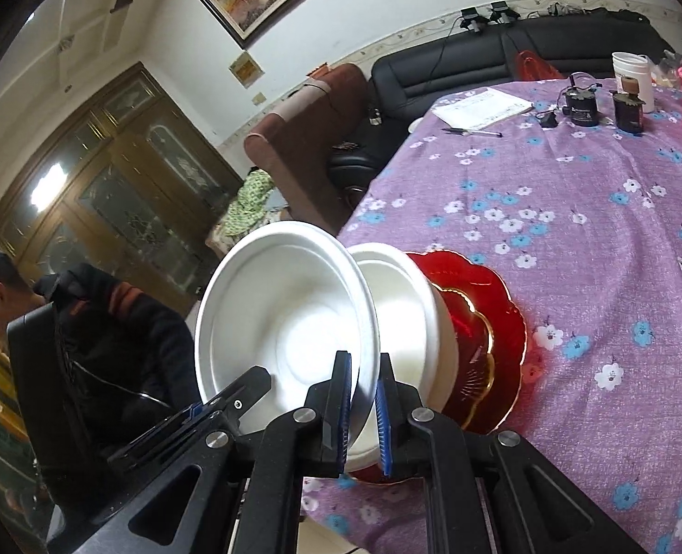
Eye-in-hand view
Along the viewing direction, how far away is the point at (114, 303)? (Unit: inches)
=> approximately 19.9 in
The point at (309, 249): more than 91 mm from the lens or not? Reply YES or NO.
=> YES
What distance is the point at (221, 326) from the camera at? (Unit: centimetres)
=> approximately 17.7 cm
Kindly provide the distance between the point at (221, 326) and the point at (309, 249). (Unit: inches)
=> approximately 3.4 in
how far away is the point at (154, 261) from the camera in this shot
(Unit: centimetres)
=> approximately 250.6 cm
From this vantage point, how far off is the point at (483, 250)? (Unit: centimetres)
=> approximately 27.4 cm
